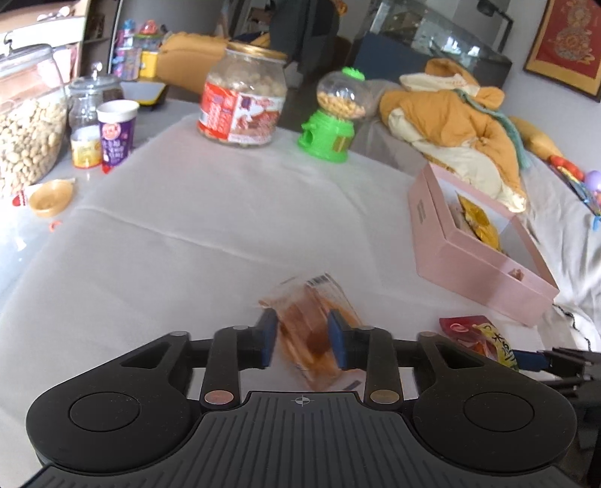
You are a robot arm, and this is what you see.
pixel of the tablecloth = (209,232)
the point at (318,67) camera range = 130.9 cm.
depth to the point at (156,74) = 127.3 cm.
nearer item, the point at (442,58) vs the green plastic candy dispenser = The green plastic candy dispenser.
